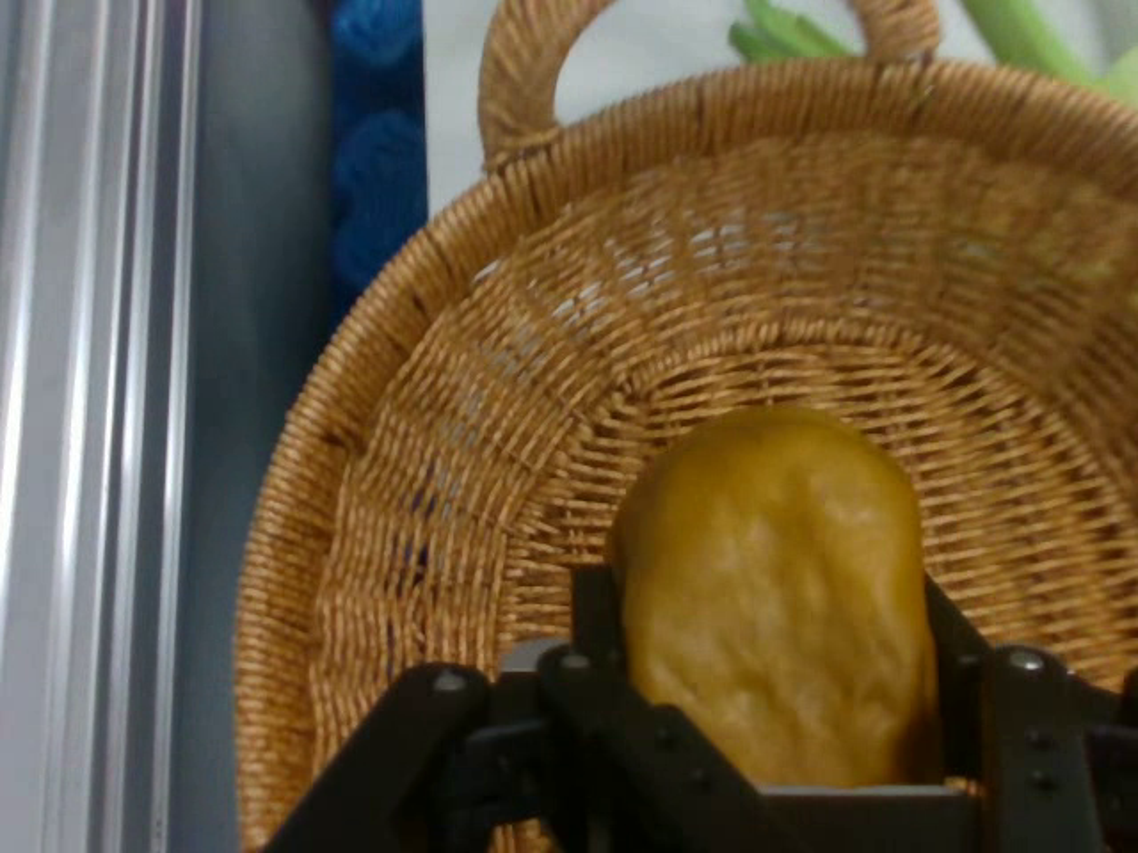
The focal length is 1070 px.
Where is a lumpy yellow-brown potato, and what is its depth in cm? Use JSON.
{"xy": [777, 594], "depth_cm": 15.0}
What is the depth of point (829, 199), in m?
0.300
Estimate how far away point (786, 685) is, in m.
0.145
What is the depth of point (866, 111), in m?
0.272
